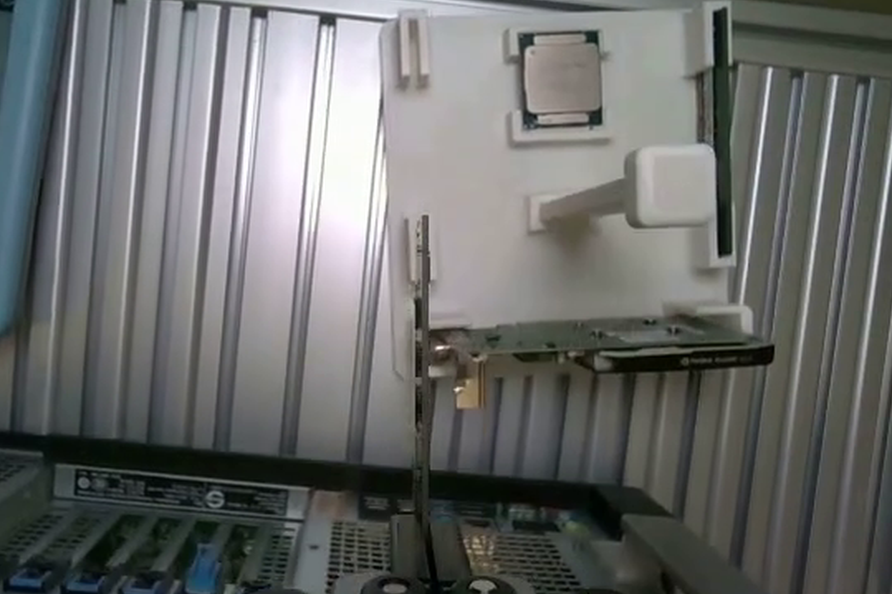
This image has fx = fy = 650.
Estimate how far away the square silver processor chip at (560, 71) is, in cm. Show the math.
True size ~ 5.0 cm
Edges: (559, 34), (563, 125)
Size in the image = sqrt((563 - 559)**2 + (125 - 34)**2) = 91 px
Distance from the camera = focal length * true size / size in the image = 650 * 5.0 / 91 = 35.7 cm
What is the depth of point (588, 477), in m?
0.386
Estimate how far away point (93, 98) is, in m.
0.370
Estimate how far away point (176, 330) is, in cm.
37.6
